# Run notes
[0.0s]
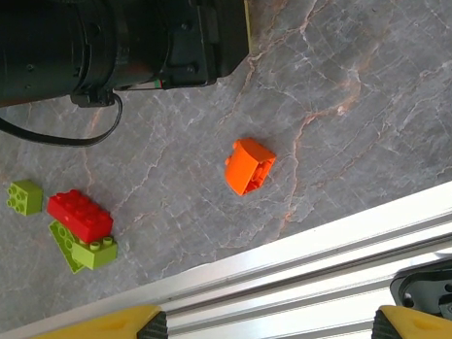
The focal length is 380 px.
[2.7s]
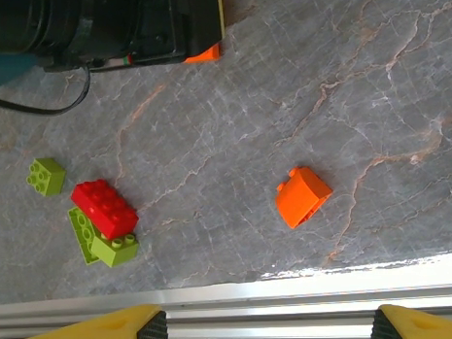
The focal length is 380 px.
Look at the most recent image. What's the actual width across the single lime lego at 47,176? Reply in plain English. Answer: roughly 4.3 centimetres
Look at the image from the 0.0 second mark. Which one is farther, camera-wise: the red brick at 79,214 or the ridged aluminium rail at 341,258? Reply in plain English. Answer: That's the red brick.
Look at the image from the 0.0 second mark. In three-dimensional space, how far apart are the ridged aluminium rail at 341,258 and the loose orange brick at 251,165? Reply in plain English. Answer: That's roughly 10.3 centimetres.
